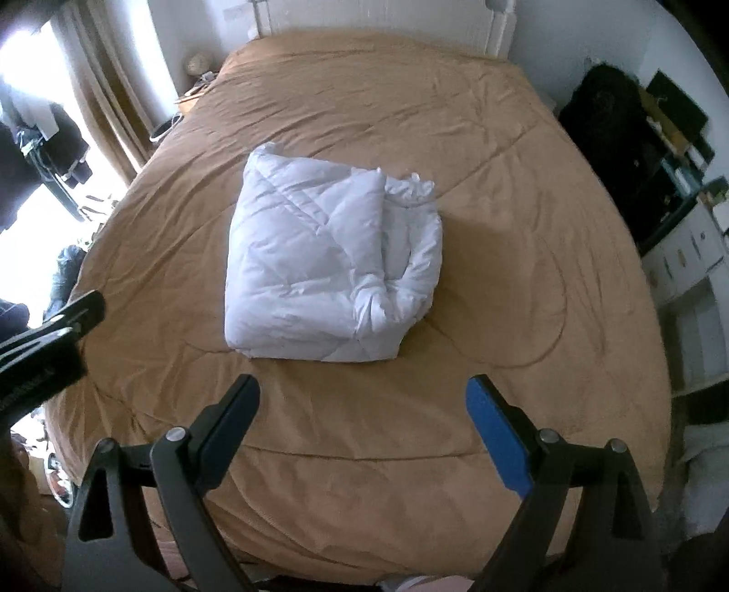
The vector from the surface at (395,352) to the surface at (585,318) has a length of 387 millimeters.
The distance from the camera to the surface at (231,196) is 534 millimeters.
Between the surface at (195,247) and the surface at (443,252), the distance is 474 millimeters.
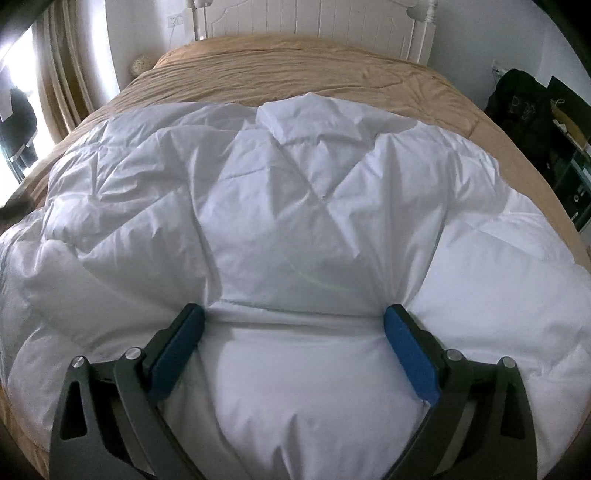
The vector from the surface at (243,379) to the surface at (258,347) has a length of 17 millimeters.
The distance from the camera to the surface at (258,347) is 98 millimeters.
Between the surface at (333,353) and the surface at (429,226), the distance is 90 millimeters.
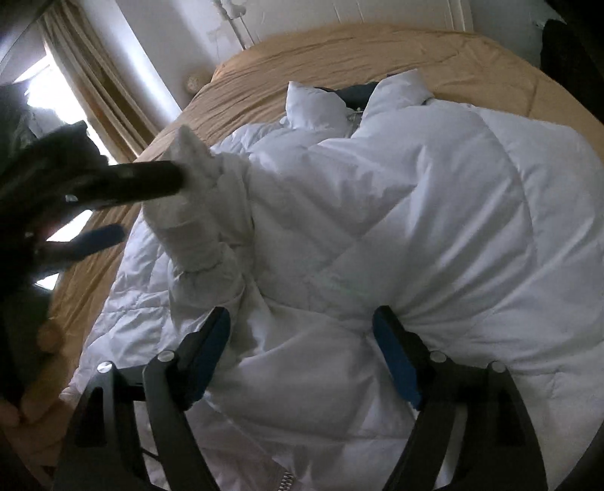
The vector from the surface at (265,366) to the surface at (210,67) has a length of 1720 millimeters.
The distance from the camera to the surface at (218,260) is 129 millimeters.
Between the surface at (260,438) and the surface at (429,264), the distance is 122 millimeters.
